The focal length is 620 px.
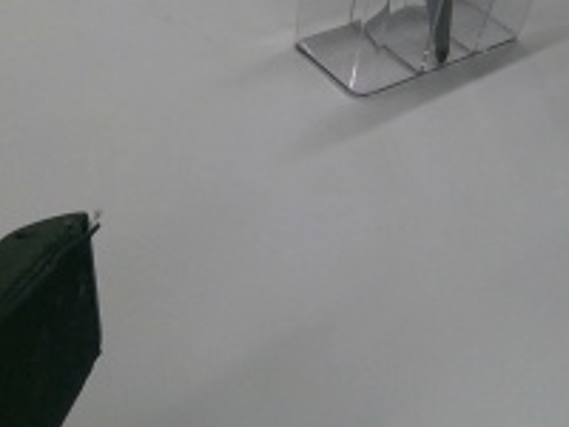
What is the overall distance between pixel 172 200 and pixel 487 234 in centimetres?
12.9

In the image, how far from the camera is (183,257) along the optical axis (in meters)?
0.23

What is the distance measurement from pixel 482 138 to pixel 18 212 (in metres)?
0.21

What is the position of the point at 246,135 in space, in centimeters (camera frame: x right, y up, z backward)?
(-1.7, 3.6, -28.1)

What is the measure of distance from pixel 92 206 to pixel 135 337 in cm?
6.4

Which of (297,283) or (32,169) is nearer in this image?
(297,283)

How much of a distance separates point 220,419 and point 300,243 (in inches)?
3.01

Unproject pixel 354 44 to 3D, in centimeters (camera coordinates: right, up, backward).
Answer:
(3.3, 7.9, -28.7)

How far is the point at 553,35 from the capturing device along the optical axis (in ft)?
1.19

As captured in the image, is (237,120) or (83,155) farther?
(237,120)

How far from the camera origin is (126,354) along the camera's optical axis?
0.20m

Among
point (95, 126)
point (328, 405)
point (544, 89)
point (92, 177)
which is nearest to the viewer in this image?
point (328, 405)

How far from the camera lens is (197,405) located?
193mm

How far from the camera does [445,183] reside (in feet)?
0.89

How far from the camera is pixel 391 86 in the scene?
315mm

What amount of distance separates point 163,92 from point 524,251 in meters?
0.18

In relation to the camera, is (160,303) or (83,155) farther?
(83,155)

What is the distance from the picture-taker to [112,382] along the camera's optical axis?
0.20 meters

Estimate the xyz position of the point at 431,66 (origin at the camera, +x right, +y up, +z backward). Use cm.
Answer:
(7.6, 7.6, -32.0)

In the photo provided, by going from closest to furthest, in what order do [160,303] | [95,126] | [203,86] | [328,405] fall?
1. [328,405]
2. [160,303]
3. [95,126]
4. [203,86]

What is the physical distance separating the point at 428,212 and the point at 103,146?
142 millimetres

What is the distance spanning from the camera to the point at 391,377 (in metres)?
0.20

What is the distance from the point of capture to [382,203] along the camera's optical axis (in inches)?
10.19
